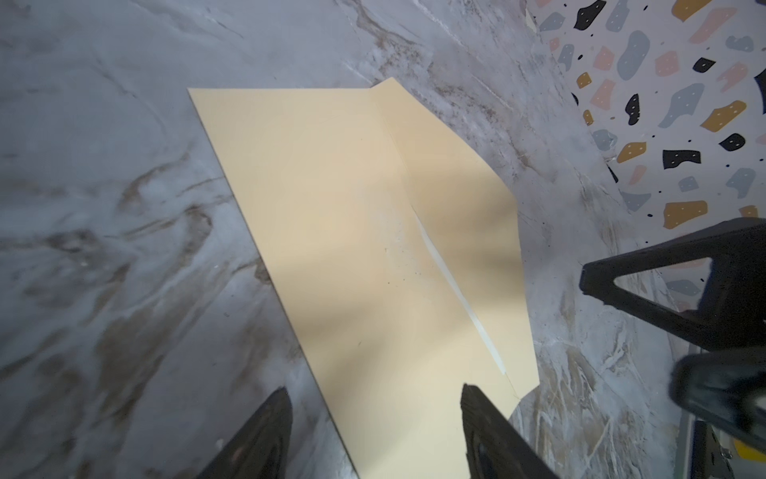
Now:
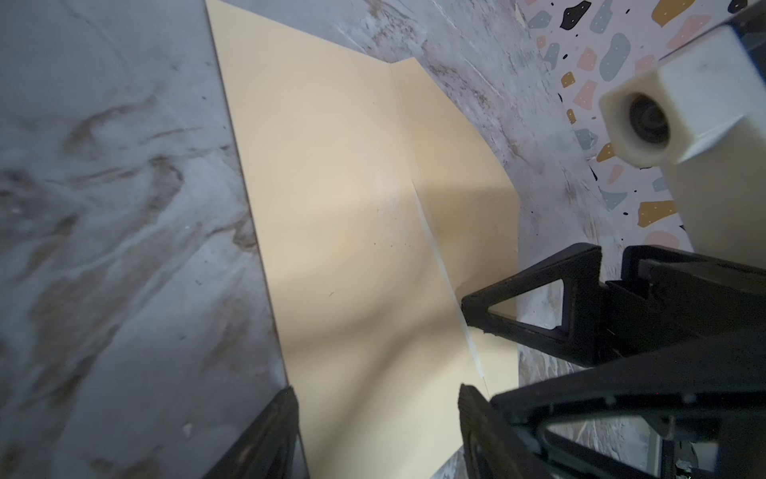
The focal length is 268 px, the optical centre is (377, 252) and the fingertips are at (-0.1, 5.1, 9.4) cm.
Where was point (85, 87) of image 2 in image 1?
[132, 152]
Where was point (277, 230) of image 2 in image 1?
[289, 267]
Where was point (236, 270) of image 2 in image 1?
[258, 302]
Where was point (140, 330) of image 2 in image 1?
[180, 359]
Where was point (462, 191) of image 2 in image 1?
[464, 211]
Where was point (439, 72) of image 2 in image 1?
[446, 92]
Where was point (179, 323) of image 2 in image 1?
[211, 351]
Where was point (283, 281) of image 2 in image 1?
[299, 310]
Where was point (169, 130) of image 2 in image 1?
[200, 182]
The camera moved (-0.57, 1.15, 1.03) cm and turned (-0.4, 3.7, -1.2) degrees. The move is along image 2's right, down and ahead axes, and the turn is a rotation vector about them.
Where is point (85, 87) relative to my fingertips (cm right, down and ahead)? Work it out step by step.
Same point in image 1: (132, 152)
Lens distortion: small
With the camera's turn undone = (132, 152) rotated by (0.4, -3.7, 1.2) degrees = (100, 138)
Parallax in y = 138 - 87 = 51 px
Pixels from centre = 138 - 252 = -114 px
Depth = (focal length * move down - pixels from centre * move ahead) / parallax = (268 * 1.15 - (-114) * 1.03) / 51 = (308.2 - (-117.42)) / 51 = 425.62 / 51 = 8.3 cm
Right of the camera: about -9.1 cm
Down from the camera: about -4.8 cm
Offset = (right, down, depth) - fingertips = (-9.1, -4.8, 8.3) - (-0.1, 5.1, 9.4) = (-9.0, -9.9, -1.1) cm
Between the fingers? no
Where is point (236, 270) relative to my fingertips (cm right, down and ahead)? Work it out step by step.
Same point in image 1: (258, 302)
Lens distortion: small, but non-square pixels can throw off triangulation
Depth: about 10.0 cm
Right of the camera = (x - centre x) * depth / focal length = (236 - 377) * 10.0 / 268 = -5.3 cm
Down from the camera = (y - centre y) * depth / focal length = (270 - 252) * 10.0 / 268 = 0.7 cm
Offset = (right, down, depth) - fingertips = (-5.3, 0.7, 10.0) - (-0.1, 5.1, 9.4) = (-5.2, -4.4, 0.6) cm
Between the fingers? no
